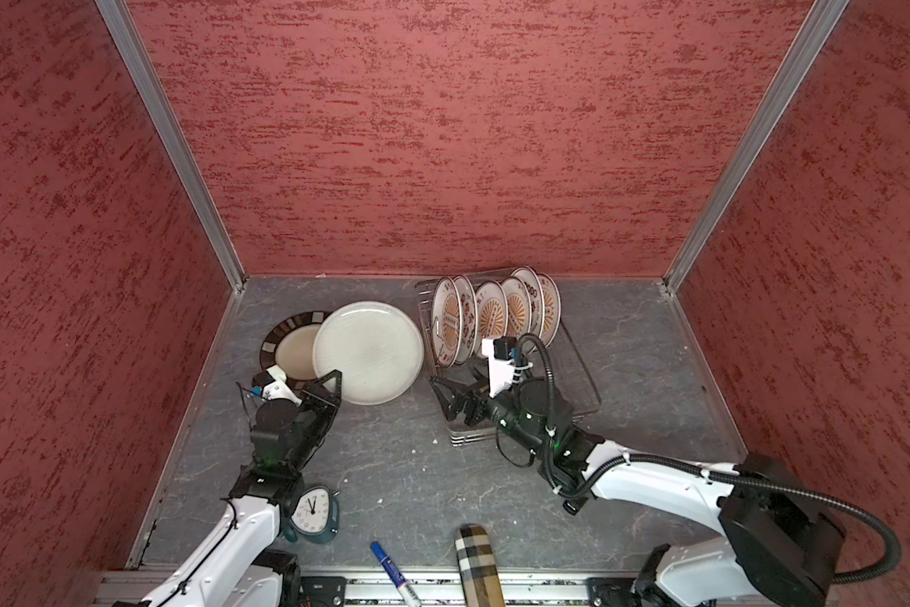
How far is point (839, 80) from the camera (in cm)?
77.6
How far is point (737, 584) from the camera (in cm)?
52.8
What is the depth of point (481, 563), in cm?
76.4
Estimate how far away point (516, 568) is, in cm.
80.0
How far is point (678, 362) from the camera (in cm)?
108.7
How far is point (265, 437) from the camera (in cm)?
61.1
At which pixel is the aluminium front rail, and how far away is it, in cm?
(527, 601), 76.5 cm
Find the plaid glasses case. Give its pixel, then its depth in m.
(483, 587), 0.735 m
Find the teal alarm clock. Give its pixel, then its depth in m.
(331, 533), 0.796 m
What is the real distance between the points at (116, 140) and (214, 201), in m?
0.300
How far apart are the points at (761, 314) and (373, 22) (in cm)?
95.2
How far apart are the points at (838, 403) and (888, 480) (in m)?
0.132
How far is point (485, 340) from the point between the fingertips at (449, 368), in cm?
11.2
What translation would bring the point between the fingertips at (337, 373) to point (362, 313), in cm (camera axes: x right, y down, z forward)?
3.9, -11.1, 4.8
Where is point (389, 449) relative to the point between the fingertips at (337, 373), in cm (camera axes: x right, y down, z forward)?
8.6, 16.5, 9.0
